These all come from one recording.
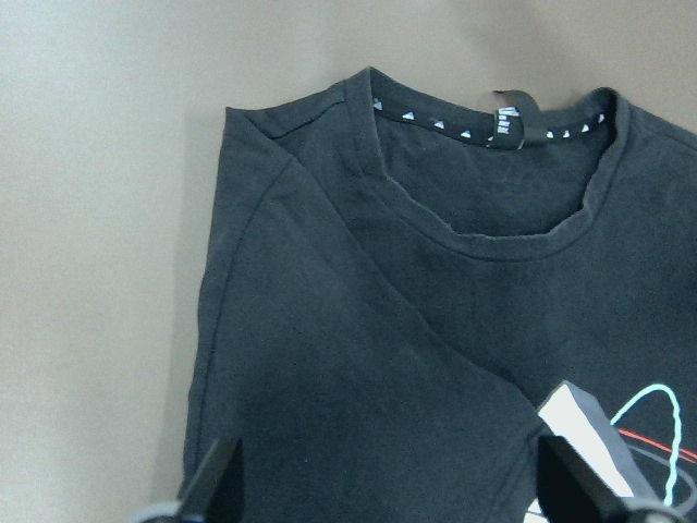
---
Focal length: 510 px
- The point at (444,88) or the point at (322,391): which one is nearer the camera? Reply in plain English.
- The point at (322,391), I think.
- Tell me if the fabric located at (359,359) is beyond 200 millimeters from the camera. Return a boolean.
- true
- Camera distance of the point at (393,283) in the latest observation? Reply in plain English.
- Around 299 millimeters.
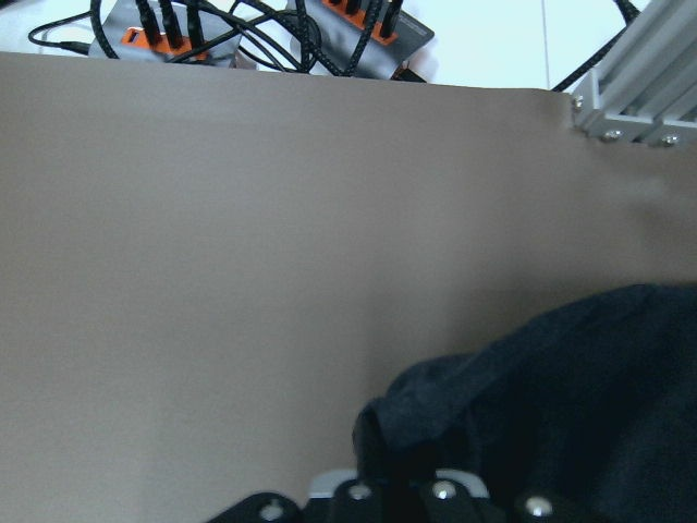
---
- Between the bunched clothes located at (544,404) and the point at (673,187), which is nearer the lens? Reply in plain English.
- Closer: the bunched clothes located at (544,404)
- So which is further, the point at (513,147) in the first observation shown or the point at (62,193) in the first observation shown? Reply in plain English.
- The point at (513,147) in the first observation shown.
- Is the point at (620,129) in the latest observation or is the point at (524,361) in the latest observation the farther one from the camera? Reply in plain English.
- Farther: the point at (620,129) in the latest observation
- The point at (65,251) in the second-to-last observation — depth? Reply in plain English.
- It's 258 millimeters away.
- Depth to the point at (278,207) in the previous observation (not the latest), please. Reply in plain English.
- Depth: 291 millimeters.
